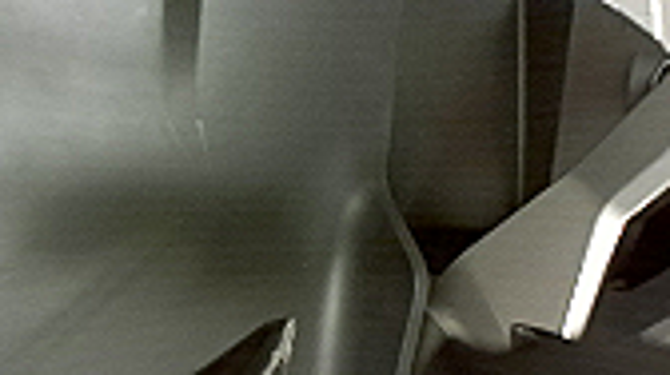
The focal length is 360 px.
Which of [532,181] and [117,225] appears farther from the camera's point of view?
[532,181]

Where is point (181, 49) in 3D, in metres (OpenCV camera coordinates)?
(-0.070, -0.069, 0.167)

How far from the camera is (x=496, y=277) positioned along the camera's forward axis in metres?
0.189

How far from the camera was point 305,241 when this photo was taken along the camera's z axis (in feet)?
0.681

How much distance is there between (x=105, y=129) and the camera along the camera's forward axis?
0.508ft

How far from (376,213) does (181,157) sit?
11.4 centimetres

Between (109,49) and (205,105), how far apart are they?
0.044 metres

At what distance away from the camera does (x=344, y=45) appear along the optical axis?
0.687ft

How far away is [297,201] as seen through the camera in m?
0.203

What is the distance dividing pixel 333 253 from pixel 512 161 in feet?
0.737

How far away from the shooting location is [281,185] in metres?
0.197

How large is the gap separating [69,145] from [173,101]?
4.6cm

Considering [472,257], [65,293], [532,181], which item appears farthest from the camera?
[532,181]

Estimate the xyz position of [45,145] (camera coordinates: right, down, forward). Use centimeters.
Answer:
(-11.6, -2.1, 14.5)

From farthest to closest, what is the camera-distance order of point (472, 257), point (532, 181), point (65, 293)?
1. point (532, 181)
2. point (472, 257)
3. point (65, 293)

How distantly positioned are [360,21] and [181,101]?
116 mm

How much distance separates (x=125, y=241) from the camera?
0.163 metres

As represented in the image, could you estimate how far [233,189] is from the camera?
18.5cm

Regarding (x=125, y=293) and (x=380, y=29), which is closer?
(x=125, y=293)

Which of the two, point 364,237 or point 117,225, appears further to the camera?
point 364,237

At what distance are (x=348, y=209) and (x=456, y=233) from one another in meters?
0.140

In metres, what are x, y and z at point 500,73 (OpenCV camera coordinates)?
(0.159, -0.116, 0.333)

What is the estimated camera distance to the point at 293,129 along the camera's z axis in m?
0.198
